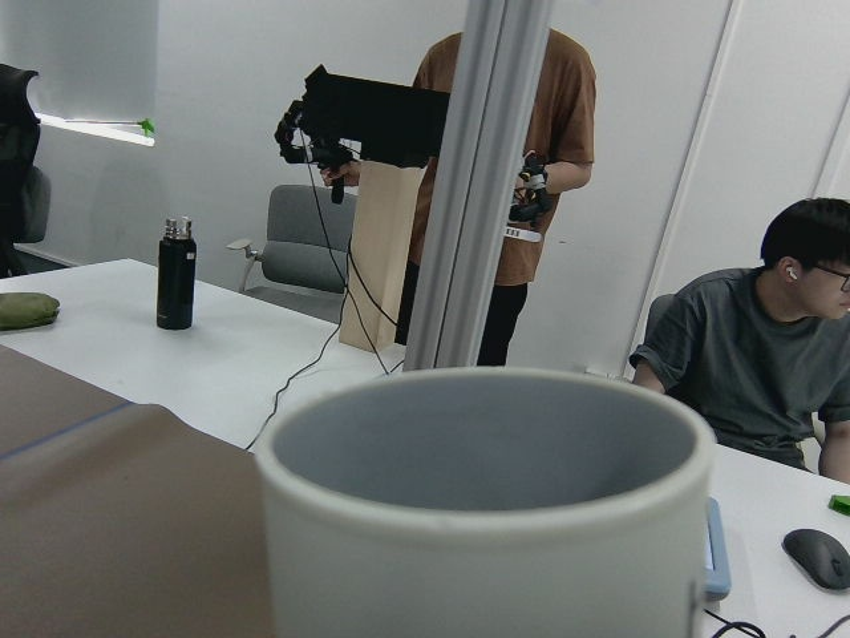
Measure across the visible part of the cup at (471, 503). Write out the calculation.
Real size ~ 8.6 cm
Endpoints: (264, 503), (705, 503)
Apparent size = 705 - 264 = 441 px
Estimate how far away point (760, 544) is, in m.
0.873
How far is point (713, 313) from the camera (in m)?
1.449
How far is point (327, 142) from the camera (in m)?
1.263
